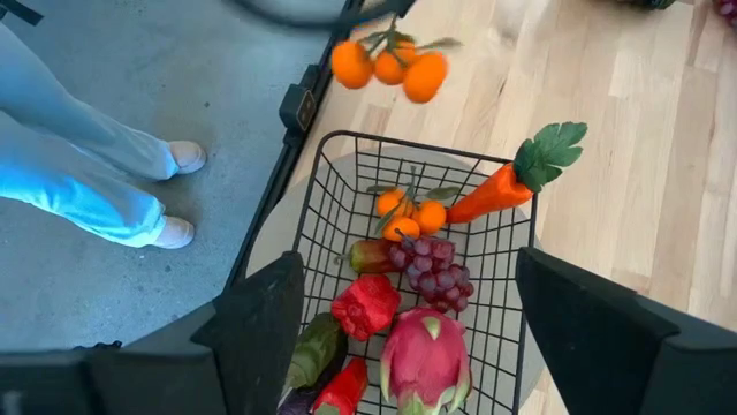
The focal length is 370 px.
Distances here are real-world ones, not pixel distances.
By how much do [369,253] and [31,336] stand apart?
116.8 cm

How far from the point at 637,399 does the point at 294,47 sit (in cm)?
140.3

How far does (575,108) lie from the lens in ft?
1.723

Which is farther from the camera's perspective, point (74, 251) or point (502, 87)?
point (74, 251)

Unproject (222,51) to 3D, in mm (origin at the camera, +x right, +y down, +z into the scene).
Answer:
(-501, -547, 1296)

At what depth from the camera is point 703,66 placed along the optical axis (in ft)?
1.771

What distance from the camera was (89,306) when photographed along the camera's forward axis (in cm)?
106.9

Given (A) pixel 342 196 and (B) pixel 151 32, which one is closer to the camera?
(A) pixel 342 196

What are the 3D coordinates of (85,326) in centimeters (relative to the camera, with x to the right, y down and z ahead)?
(-79.8, 33.5, 105.2)

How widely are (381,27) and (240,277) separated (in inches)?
16.32

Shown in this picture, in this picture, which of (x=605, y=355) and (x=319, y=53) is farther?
(x=319, y=53)

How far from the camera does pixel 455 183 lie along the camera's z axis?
49.9 cm

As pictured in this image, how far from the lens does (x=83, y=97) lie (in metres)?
1.249

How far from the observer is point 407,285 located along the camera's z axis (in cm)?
46.0

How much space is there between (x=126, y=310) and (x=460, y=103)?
3.526 feet

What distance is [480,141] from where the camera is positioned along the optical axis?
1.687 feet

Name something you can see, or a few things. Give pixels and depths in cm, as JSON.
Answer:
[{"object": "carrot", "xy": [506, 183], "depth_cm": 35.3}, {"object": "pink dragon fruit", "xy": [425, 357], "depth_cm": 34.8}]

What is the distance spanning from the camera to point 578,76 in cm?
53.8
